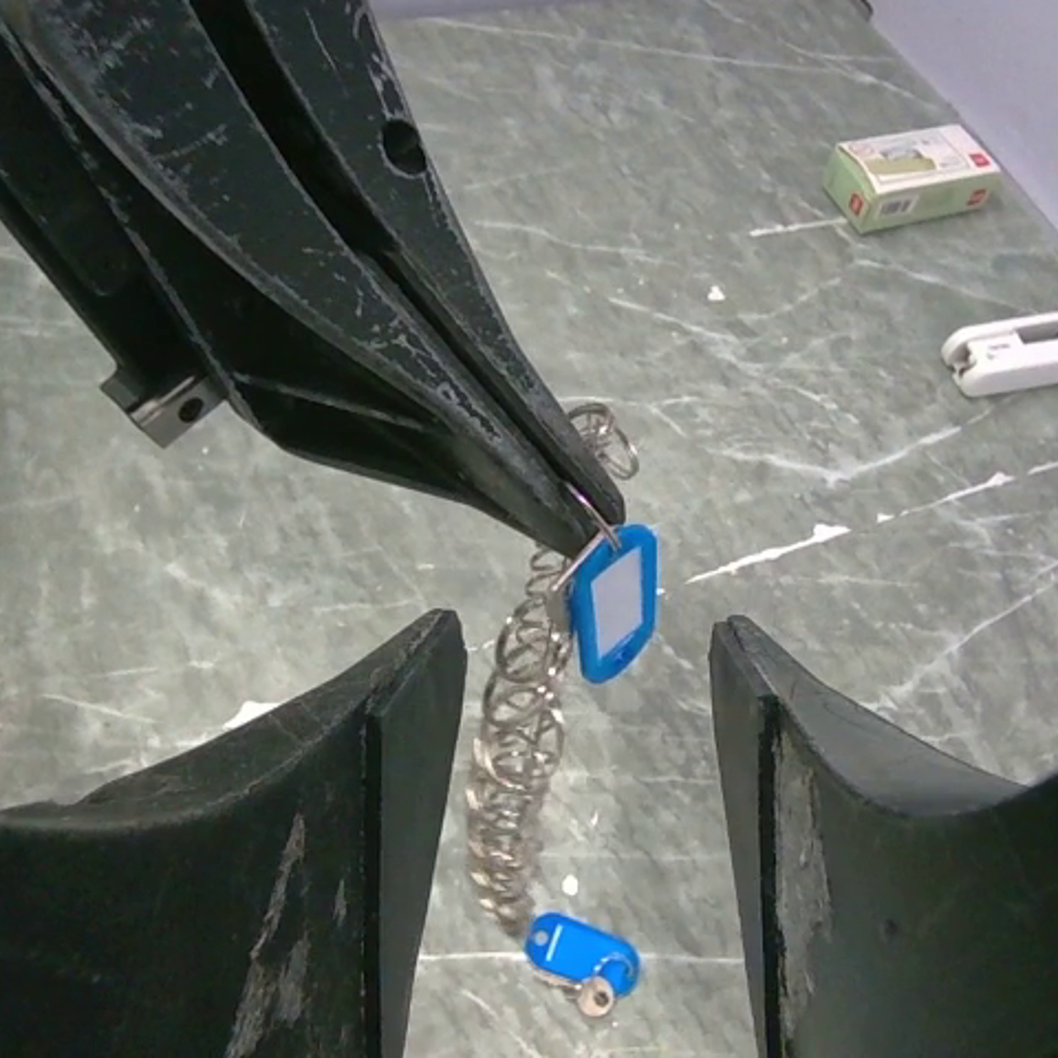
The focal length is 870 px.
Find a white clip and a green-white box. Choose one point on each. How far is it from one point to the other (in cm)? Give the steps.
White clip: at (1032, 351), depth ≈ 53.0 cm
Green-white box: at (924, 175), depth ≈ 59.0 cm
Difference across the image ≈ 14.0 cm
Depth difference = 59.0 - 53.0 = 6.0 cm
Straight-line distance = sqrt(difference across the image^2 + depth difference^2) = sqrt(14.0^2 + 6.0^2) = 15.2 cm
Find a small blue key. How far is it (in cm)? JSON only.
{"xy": [616, 578], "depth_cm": 17.8}
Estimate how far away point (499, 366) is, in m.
0.16
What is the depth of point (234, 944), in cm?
6.1
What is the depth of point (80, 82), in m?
0.11
